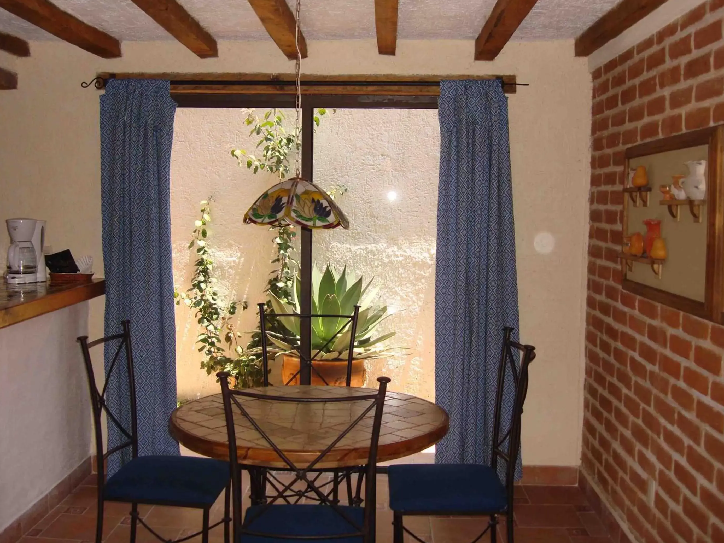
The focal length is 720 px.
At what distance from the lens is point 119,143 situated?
370 centimetres

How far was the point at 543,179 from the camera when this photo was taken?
12.5 ft

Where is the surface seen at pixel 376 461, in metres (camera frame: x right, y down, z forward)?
(0.05, 0.60, 2.29)

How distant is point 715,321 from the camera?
7.45 ft

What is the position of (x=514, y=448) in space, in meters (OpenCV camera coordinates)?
(0.56, 0.65, 2.65)

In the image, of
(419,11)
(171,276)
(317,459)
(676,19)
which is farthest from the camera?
(171,276)

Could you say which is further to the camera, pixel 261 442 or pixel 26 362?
pixel 26 362

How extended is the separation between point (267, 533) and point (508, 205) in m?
2.12

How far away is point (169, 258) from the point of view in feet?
12.3

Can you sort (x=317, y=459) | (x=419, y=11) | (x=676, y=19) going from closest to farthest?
(x=317, y=459)
(x=676, y=19)
(x=419, y=11)

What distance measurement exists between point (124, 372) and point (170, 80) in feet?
5.07

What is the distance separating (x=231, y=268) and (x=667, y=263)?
9.89 ft

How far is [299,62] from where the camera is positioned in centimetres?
296

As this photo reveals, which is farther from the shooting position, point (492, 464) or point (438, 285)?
point (438, 285)

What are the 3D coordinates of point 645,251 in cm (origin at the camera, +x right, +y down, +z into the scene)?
(112, -8, 289)

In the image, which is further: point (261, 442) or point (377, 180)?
point (377, 180)

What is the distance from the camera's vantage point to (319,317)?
13.4 ft

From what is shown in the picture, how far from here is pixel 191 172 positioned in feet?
16.0

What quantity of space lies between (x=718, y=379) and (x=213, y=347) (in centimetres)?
344

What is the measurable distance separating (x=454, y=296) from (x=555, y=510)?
116 centimetres

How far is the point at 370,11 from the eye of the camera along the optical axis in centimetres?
324

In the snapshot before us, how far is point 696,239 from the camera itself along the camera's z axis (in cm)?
246

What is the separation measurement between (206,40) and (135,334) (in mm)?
1530
